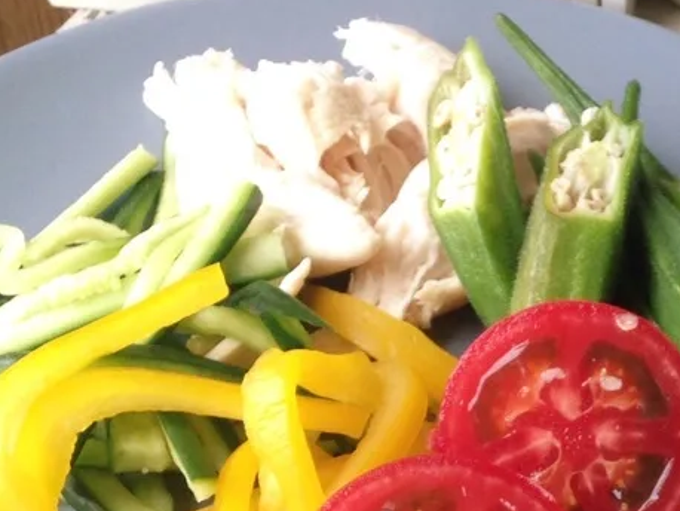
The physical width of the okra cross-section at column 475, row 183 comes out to 1.9 cm.
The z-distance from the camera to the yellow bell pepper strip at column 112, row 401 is 45.0 cm.
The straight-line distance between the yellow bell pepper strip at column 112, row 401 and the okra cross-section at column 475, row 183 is 9.7 cm.
